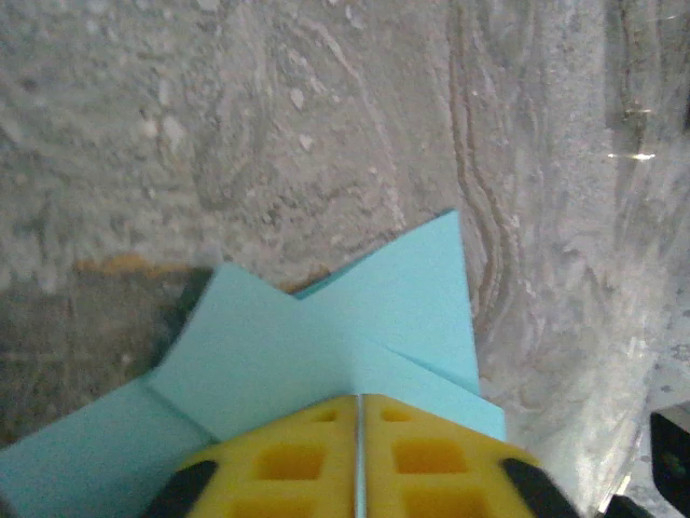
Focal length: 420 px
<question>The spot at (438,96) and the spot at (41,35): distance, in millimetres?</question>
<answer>The real-world distance between the spot at (438,96) and the spot at (41,35) is approximately 72 mm.</answer>
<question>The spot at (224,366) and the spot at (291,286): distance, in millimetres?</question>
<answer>The real-world distance between the spot at (224,366) and the spot at (291,286) is approximately 17 mm.</answer>
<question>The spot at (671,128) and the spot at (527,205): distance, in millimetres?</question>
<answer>The real-world distance between the spot at (671,128) and the spot at (527,205) is approximately 215 mm.</answer>
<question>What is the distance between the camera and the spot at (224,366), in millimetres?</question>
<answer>Seen from the camera, the spot at (224,366) lies at a depth of 67 mm.</answer>
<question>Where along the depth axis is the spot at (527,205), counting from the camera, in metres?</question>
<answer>Relative to the camera, the spot at (527,205) sits at a depth of 0.139 m.</answer>
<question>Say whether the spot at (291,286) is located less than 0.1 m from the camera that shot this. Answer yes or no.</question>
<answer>yes</answer>
